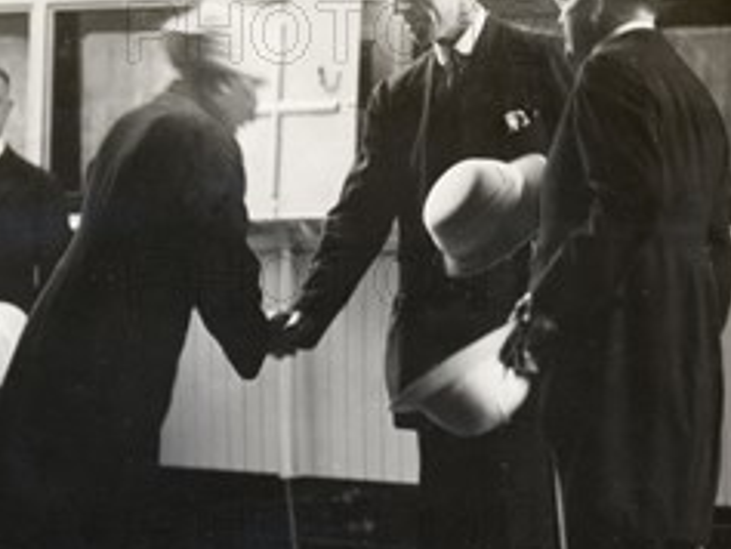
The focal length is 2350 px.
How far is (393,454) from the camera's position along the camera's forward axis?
4.92m

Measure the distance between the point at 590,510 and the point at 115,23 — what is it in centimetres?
160

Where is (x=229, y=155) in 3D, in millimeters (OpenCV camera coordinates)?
(-282, -247, 4920)

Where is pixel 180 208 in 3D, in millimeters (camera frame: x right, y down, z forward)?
(-383, -137, 4888)

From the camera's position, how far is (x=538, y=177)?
14.9ft

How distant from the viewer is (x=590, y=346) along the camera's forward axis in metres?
4.44

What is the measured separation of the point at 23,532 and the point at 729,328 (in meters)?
1.54

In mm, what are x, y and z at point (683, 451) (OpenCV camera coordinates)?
(602, 336, 4439)

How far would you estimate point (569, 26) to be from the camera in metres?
4.56

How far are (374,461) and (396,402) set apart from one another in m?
0.22

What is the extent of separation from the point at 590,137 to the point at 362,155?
0.62 m

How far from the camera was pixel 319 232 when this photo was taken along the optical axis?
4934 mm

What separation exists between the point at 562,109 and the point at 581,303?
379 mm

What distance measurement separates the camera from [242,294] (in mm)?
4904

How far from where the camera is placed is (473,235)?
15.1 feet

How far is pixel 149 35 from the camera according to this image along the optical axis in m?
5.19

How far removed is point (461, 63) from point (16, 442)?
123cm

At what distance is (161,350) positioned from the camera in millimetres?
4937
